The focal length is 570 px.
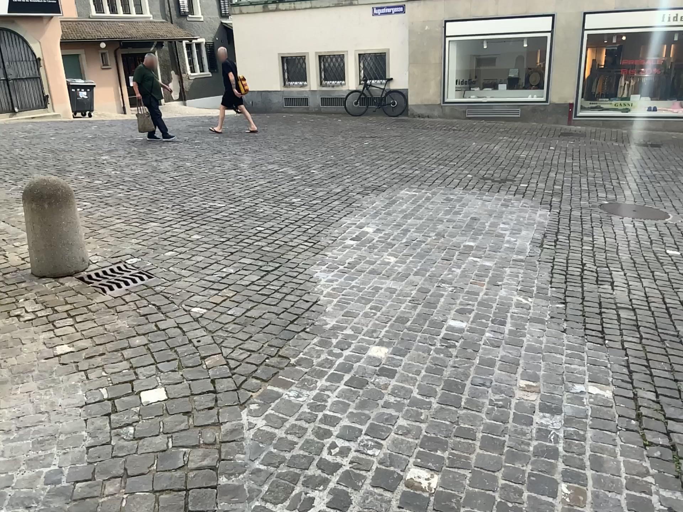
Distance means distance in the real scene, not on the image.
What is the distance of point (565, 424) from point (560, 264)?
247 cm

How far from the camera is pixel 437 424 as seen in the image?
2.48 meters

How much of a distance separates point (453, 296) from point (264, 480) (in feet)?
7.17

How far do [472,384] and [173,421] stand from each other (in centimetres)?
142

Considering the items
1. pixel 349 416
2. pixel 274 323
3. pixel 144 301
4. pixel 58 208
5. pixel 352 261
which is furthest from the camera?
pixel 352 261

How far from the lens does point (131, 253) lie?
179 inches

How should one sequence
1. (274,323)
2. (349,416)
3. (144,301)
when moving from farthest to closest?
(144,301)
(274,323)
(349,416)

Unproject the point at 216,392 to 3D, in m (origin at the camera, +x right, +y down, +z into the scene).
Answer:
(-0.56, 0.63, 2.65)

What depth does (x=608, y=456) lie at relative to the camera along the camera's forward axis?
2295mm

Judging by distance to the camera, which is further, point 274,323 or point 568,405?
point 274,323

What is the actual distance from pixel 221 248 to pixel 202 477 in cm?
279

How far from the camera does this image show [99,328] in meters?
3.28

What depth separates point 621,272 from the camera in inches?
182

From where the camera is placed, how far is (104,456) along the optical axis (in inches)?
86.7

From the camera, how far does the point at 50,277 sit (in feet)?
13.5

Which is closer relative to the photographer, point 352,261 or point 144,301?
point 144,301

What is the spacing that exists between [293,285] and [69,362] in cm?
154

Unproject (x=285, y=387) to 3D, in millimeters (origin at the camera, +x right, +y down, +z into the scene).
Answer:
(-239, 620, 2707)

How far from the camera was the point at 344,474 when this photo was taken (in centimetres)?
214

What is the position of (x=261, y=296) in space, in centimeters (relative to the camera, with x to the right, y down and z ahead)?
(-49, 26, 376)

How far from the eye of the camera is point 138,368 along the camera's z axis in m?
2.84

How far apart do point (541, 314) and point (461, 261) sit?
1046 millimetres

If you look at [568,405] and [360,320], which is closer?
[568,405]
